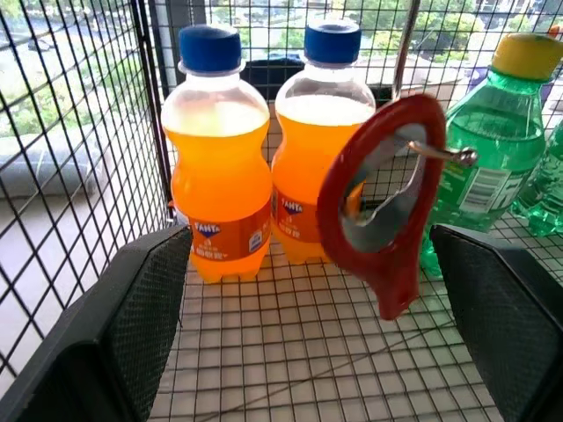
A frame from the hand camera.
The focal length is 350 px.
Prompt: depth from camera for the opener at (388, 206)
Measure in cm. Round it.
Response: 13 cm

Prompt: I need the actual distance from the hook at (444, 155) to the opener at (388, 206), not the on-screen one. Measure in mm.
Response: 30 mm

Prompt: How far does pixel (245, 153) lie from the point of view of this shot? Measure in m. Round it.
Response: 0.21 m

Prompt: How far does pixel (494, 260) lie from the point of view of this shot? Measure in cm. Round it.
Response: 7 cm

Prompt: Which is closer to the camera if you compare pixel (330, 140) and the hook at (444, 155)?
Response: the hook at (444, 155)

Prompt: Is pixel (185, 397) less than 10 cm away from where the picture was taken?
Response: no

